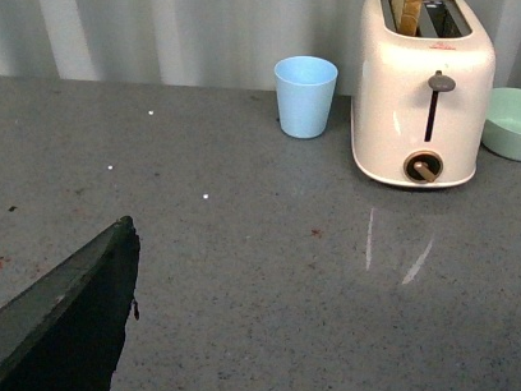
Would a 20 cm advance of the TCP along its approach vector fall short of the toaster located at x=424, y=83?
yep
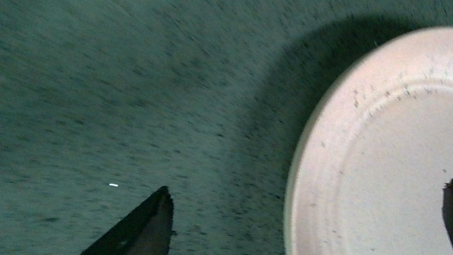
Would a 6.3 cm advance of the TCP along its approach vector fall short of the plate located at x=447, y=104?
yep
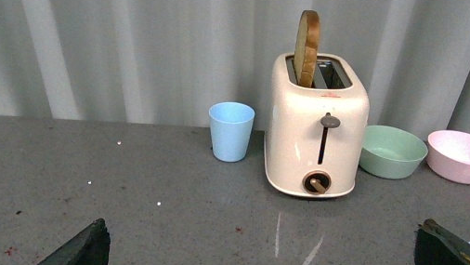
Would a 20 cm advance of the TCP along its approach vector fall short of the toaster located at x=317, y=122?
yep
